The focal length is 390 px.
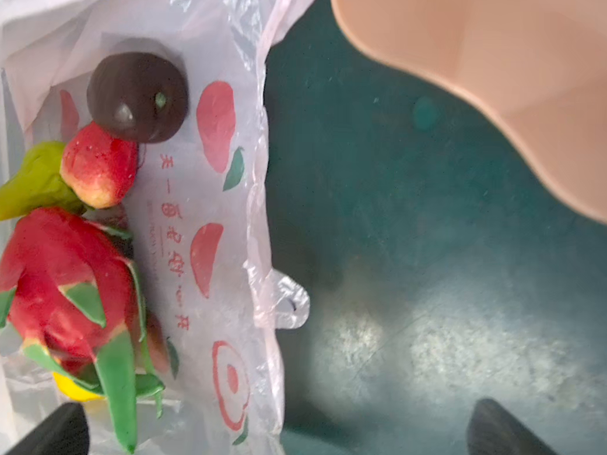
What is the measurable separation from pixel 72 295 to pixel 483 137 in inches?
11.13

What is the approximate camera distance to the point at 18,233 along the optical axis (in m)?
0.293

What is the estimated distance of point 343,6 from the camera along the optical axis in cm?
13.1

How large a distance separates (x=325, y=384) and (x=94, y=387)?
0.655 ft

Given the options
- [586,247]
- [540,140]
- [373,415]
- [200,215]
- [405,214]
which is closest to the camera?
[540,140]

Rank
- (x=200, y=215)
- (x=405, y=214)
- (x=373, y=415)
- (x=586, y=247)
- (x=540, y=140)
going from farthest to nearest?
(x=200, y=215) > (x=373, y=415) > (x=405, y=214) > (x=586, y=247) > (x=540, y=140)

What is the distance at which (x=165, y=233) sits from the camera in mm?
317

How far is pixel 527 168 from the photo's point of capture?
18.0 cm

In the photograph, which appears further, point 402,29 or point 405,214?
point 405,214

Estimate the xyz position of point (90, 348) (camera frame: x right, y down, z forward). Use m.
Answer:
(-0.164, 0.086, 0.295)

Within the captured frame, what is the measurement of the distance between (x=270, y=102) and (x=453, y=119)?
10.7 centimetres

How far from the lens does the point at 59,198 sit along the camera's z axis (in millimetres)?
321

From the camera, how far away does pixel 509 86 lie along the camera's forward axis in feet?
0.442

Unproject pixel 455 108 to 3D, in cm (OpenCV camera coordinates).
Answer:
(7.0, -5.3, 18.8)

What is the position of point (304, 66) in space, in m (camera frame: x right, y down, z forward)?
(0.000, -0.088, 0.222)

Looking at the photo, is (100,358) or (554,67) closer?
(554,67)

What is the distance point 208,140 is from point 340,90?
0.337ft

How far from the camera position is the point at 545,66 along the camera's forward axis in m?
0.139

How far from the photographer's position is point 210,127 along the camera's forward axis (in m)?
0.262

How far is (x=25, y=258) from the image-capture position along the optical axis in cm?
28.2

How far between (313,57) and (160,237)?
0.191 metres

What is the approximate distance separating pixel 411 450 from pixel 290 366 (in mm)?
85

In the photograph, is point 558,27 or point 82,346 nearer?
point 558,27
